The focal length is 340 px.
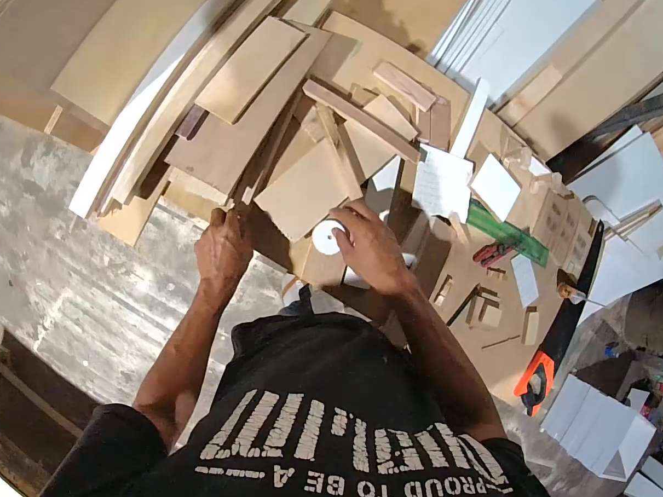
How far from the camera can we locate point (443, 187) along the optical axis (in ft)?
2.027

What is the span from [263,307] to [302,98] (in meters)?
1.033

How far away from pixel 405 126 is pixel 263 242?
340 millimetres

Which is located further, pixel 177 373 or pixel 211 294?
pixel 211 294

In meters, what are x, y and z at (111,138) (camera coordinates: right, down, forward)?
(-0.372, -0.201, 0.473)

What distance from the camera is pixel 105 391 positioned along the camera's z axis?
1.295m

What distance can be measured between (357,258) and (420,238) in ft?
0.632

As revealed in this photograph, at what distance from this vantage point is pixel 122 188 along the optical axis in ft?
1.603

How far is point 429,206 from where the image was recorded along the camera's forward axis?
0.617 m

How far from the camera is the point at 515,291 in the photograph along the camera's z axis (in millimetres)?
679

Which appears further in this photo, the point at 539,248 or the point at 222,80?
the point at 539,248

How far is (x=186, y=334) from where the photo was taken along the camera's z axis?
40.8 centimetres

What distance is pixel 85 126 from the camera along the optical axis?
16.78 inches

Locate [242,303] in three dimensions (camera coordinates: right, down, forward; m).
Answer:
(-0.388, 0.243, 1.432)

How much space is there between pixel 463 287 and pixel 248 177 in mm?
472

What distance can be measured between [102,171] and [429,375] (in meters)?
0.592

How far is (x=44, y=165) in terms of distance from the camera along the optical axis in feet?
4.015

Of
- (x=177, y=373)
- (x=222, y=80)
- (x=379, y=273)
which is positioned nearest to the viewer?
(x=177, y=373)

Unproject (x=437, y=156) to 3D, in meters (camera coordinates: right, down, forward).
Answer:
(0.210, -0.177, 0.617)

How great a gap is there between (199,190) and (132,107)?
204mm

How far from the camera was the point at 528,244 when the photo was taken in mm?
678

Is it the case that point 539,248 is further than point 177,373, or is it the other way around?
point 539,248

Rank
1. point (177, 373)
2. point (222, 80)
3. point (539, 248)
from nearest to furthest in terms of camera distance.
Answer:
point (177, 373), point (222, 80), point (539, 248)
